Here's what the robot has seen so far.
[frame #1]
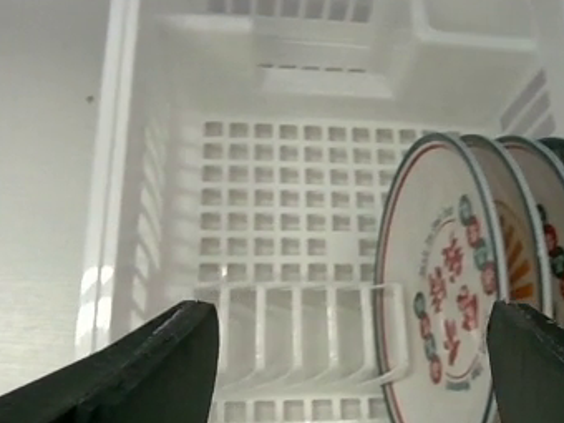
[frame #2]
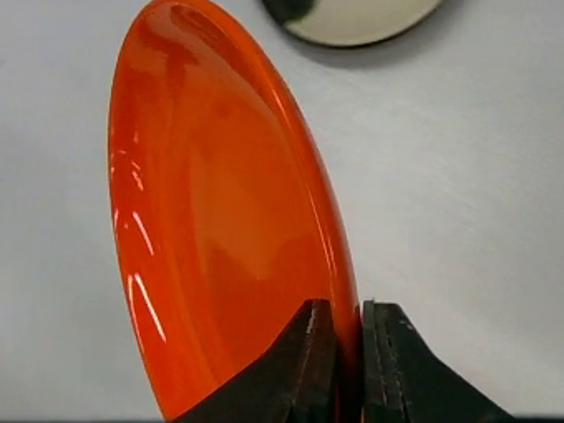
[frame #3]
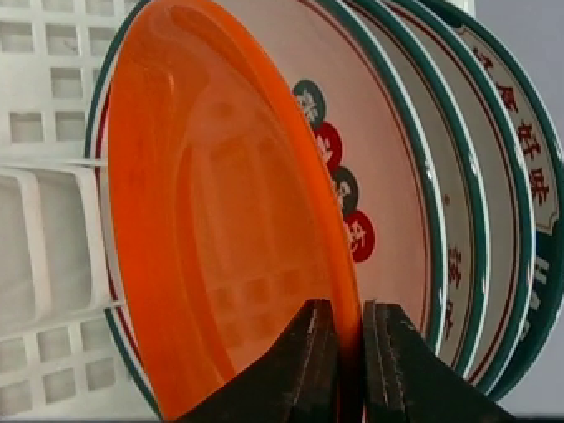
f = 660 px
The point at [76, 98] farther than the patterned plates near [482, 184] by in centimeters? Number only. 12.6
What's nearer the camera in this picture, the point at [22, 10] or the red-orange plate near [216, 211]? red-orange plate near [216, 211]
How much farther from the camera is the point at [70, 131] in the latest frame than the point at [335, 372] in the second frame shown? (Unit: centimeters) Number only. 19.9
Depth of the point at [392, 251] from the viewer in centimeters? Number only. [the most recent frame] 20.4
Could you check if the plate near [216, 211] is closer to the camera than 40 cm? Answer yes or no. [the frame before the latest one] Yes
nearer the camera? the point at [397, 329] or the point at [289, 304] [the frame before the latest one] point at [397, 329]
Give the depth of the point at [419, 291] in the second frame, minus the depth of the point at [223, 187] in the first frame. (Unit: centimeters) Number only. -11.2
